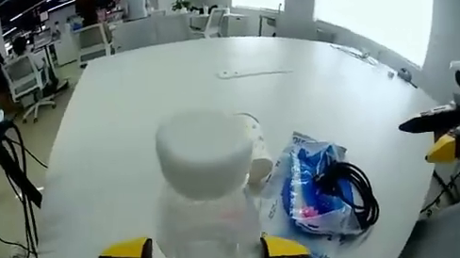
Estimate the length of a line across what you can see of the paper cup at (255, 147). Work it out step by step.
True size: about 9.2 cm
Edges: (249, 114), (262, 179)
Size in pixels = sqrt((262 - 249)^2 + (179 - 114)^2) = 66 px
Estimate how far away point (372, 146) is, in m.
0.314
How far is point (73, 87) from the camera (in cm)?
257.5
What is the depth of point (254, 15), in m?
3.120
